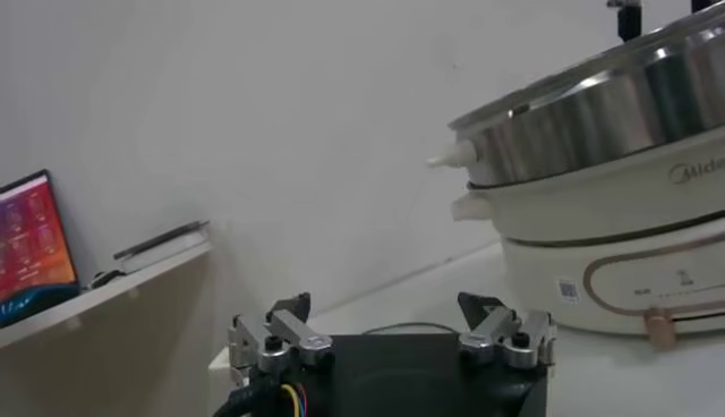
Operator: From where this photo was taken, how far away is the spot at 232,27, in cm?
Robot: About 67.5 cm.
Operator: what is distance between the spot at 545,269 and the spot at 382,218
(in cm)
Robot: About 39.3 cm.
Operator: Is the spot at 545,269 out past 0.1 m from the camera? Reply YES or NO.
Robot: YES.
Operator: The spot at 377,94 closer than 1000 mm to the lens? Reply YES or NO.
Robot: YES.
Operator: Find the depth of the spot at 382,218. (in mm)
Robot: About 691 mm.
